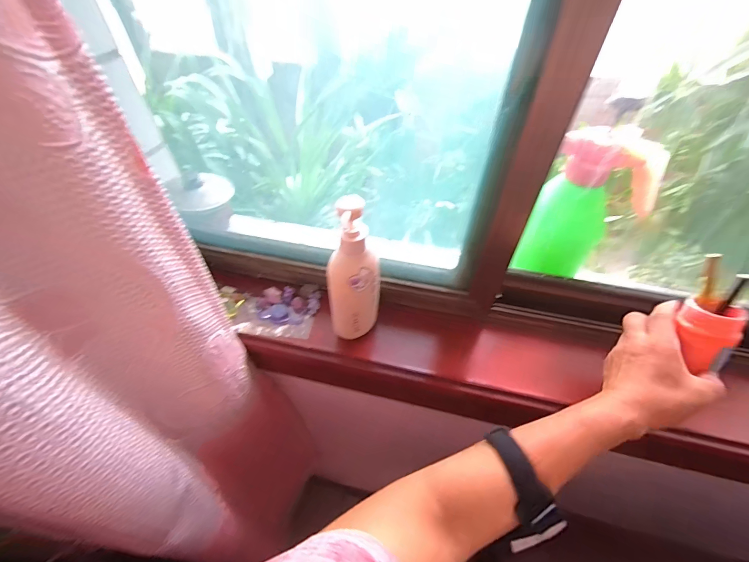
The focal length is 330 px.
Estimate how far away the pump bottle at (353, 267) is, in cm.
38.5
